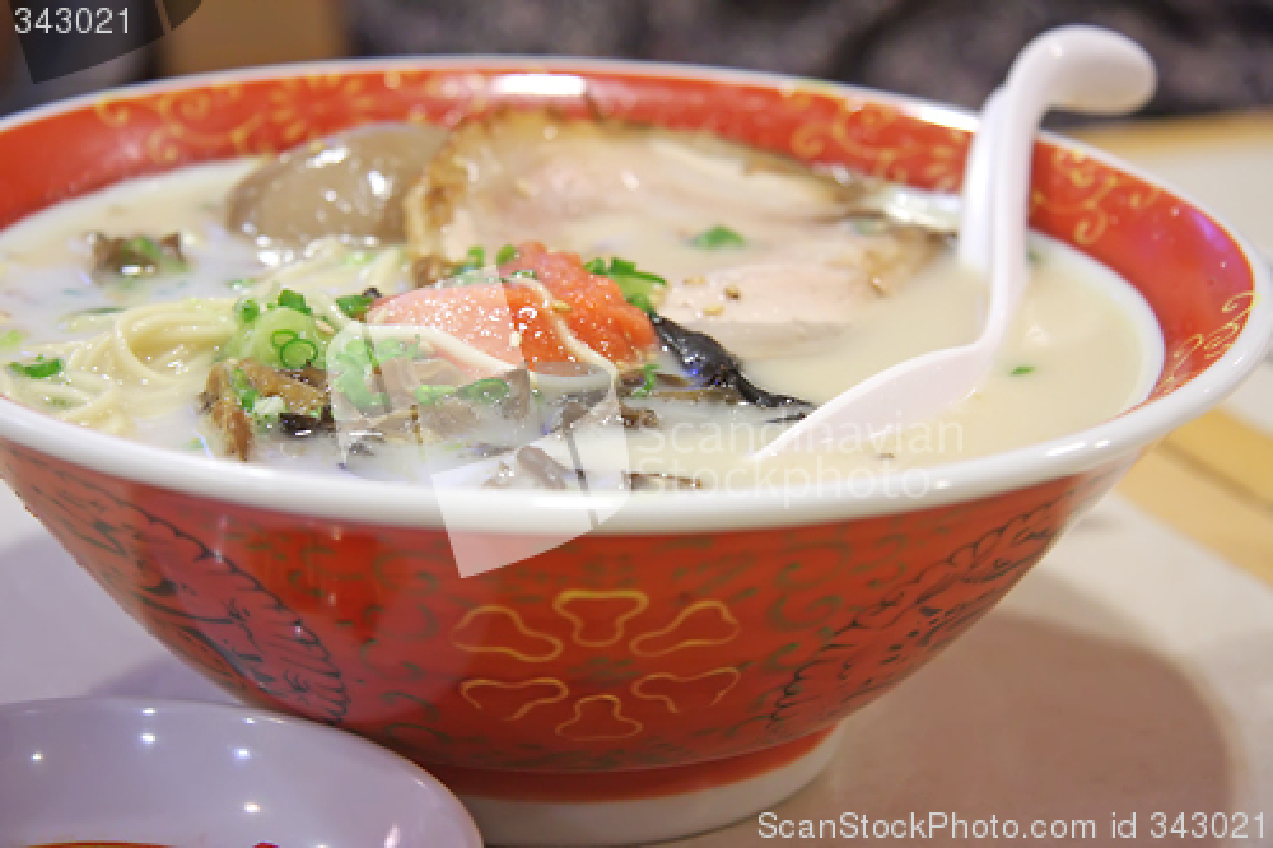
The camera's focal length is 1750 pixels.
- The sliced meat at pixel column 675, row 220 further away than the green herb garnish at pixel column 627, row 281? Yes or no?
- yes
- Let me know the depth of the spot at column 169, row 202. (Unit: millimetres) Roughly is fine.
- 341 millimeters, roughly.
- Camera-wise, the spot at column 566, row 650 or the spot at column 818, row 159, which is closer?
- The spot at column 566, row 650 is closer to the camera.
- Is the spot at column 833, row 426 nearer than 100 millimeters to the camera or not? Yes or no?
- no
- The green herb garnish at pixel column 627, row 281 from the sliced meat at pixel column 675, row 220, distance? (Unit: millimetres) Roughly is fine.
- I get 55 millimeters.
